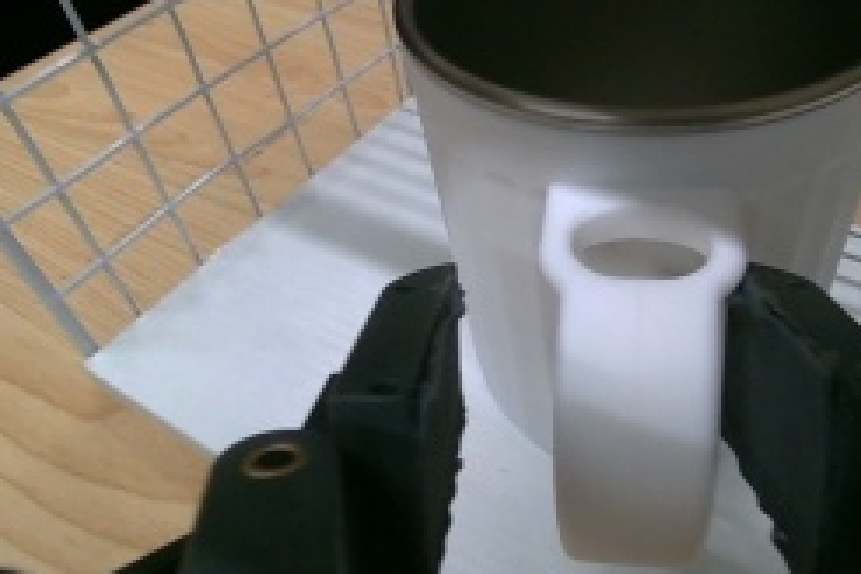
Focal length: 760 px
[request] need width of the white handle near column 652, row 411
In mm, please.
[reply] 18
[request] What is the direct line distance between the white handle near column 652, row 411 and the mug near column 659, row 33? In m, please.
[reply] 0.122
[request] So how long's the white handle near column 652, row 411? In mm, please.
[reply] 45
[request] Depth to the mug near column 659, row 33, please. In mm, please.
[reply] 180
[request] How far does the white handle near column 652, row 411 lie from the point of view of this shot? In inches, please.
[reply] 3.3
